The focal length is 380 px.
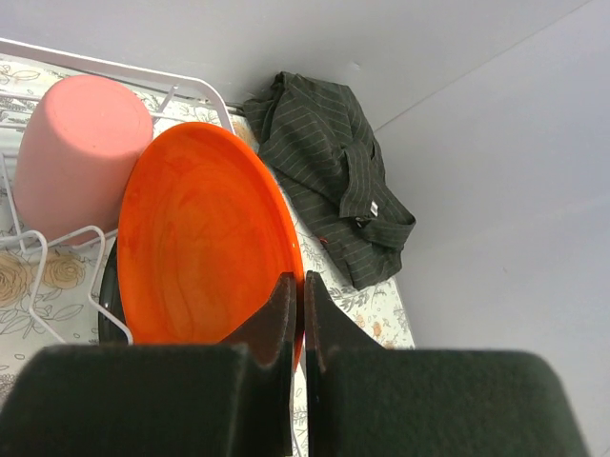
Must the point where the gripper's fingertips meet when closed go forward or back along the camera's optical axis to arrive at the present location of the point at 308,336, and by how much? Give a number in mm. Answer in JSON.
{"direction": "back", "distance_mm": 65}

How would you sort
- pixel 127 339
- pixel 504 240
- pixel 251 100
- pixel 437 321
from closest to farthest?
pixel 127 339, pixel 251 100, pixel 504 240, pixel 437 321

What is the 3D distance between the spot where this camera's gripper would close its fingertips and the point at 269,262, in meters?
0.020

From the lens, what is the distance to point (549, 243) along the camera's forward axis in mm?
508

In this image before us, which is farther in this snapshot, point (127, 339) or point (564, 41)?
point (564, 41)

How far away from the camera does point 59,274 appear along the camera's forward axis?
27.4 centimetres

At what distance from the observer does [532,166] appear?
1.709 feet

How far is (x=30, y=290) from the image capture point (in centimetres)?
25.9

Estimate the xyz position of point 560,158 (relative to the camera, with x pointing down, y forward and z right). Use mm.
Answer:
(-100, 499, 344)

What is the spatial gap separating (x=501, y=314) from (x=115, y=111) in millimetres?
554

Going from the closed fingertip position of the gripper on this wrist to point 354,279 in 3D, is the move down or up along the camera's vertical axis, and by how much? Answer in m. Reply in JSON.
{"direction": "down", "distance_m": 0.042}

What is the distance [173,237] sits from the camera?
0.678 feet

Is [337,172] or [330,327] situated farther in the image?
[337,172]

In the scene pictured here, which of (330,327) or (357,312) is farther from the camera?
(357,312)

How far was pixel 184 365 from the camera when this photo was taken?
33 millimetres

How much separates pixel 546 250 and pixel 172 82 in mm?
509

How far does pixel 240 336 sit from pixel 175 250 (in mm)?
136

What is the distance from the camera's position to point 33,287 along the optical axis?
0.260m

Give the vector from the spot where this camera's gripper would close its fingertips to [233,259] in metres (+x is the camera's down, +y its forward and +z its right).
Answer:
(-0.006, 0.029, -0.032)

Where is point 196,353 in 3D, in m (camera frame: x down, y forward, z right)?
(0.011, 0.034, -0.010)

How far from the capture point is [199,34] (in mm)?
372

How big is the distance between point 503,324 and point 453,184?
0.734 ft

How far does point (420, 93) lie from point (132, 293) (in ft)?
1.804

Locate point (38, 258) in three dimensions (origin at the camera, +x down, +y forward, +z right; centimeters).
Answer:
(1.9, 26.9, -19.3)

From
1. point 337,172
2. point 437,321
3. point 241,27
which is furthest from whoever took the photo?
point 437,321

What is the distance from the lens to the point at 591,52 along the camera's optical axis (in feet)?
1.562

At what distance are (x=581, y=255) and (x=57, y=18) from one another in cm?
63.1
